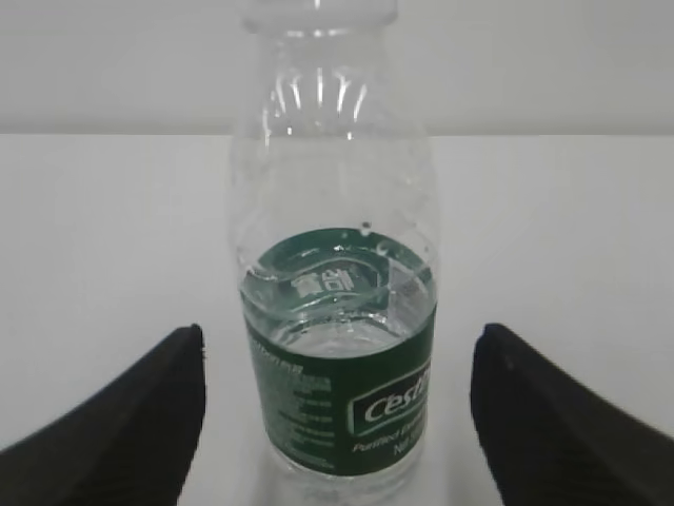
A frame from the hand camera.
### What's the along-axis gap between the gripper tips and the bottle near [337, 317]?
Approx. 0.016 m.

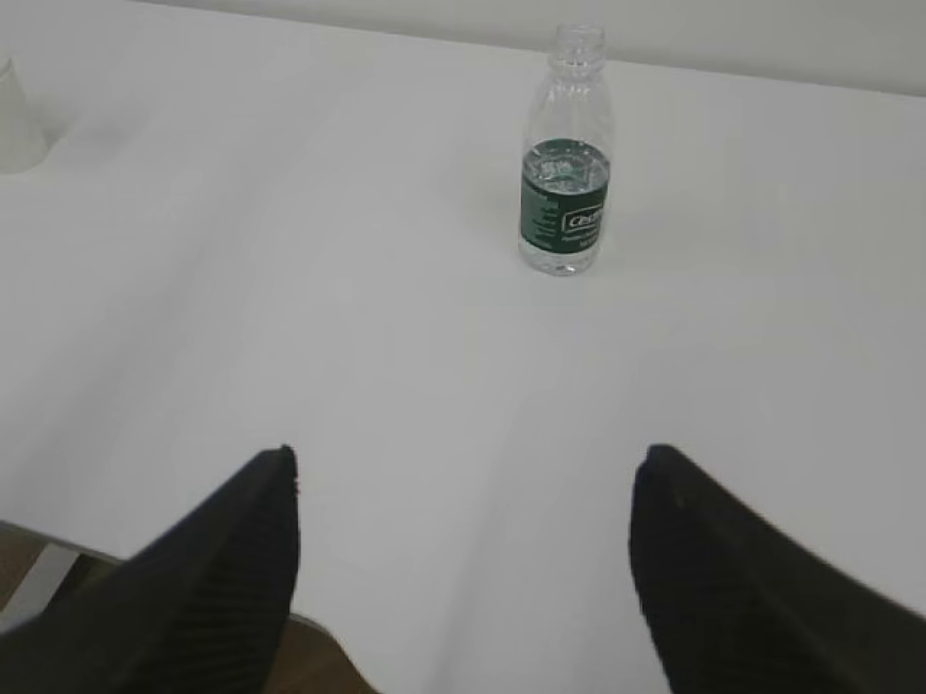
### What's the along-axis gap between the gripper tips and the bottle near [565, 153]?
Approx. 0.346 m.

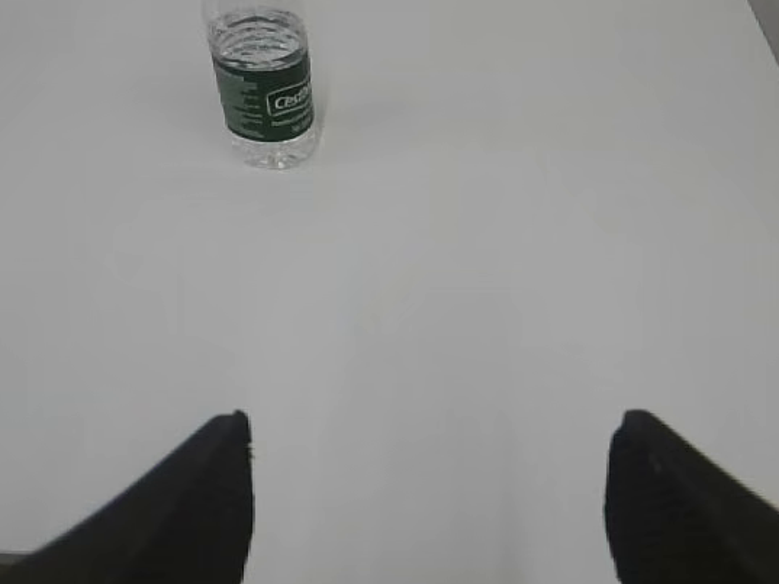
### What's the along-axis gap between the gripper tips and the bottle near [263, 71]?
Approx. 0.345 m.

